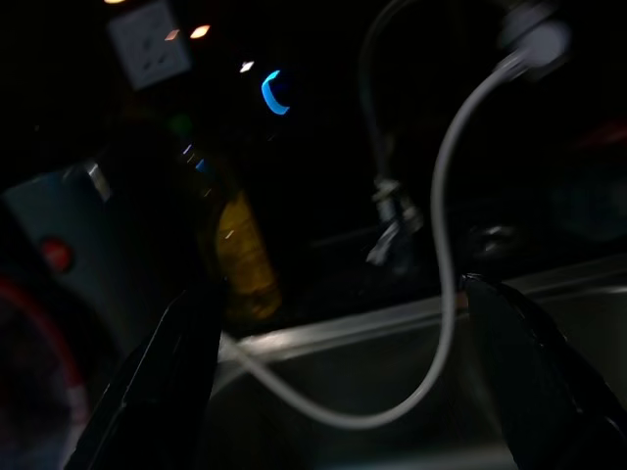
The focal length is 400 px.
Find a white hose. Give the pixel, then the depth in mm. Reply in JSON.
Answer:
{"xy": [446, 295], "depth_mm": 430}

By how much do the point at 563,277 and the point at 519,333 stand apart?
1.345 ft

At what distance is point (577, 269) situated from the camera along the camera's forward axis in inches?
16.54

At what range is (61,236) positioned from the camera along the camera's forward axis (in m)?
0.424

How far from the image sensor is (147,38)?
0.480 metres

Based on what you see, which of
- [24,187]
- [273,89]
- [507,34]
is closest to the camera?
[507,34]

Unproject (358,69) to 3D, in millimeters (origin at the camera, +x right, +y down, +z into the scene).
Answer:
(47, -169, 420)

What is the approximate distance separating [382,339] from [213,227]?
9.58 inches

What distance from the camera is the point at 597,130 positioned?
0.439 meters

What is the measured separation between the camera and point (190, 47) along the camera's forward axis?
48.0cm

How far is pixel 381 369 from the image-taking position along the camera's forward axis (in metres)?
0.453

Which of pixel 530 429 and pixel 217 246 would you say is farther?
pixel 217 246

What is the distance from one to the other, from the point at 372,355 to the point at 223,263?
0.709 ft

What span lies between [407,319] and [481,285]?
36.8cm

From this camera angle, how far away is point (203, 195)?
18.46 inches

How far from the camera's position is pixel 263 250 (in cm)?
49.6

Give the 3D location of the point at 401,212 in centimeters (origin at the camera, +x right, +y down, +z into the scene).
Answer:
(9.4, -1.6, 42.5)

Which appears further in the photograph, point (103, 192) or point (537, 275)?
point (537, 275)
